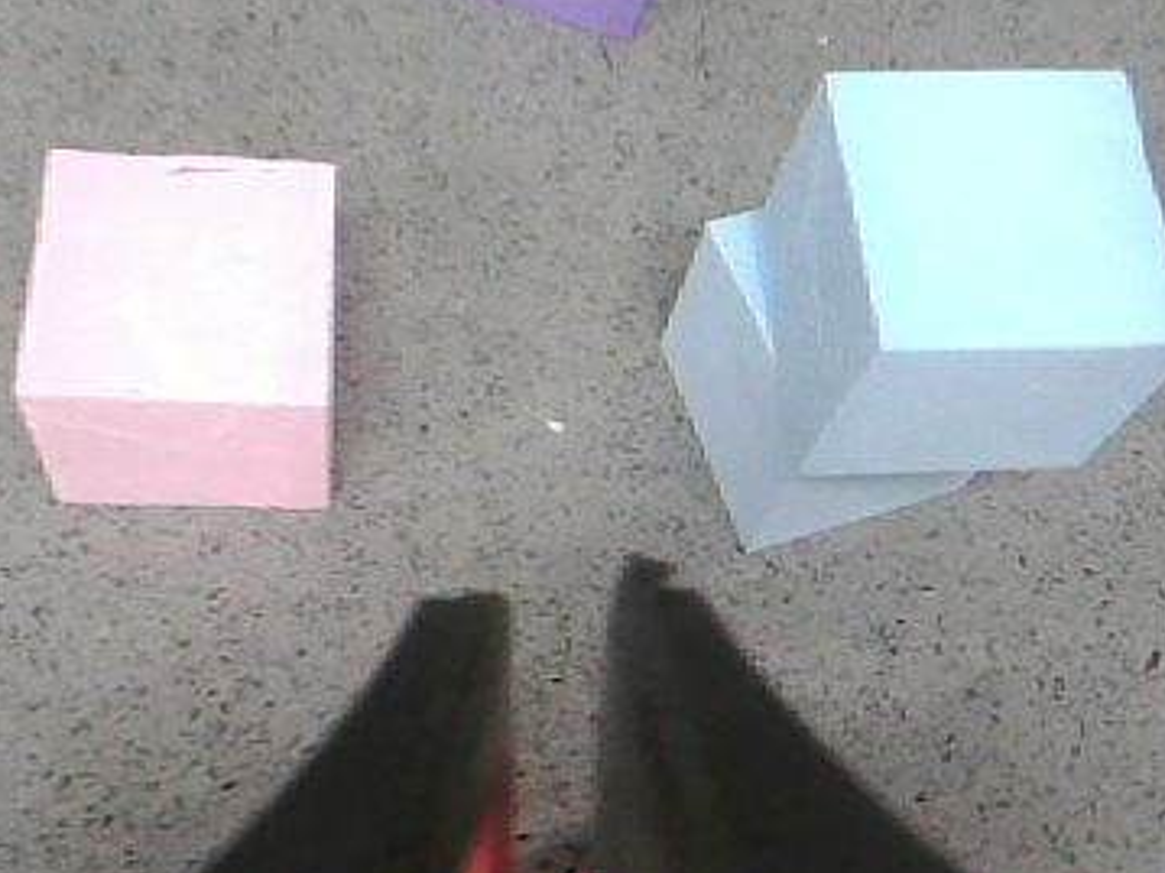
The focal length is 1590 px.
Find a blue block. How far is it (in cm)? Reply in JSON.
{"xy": [978, 283], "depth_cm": 28.4}
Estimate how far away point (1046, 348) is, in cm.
28.1
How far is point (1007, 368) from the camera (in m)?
0.288
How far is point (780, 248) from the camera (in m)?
0.333
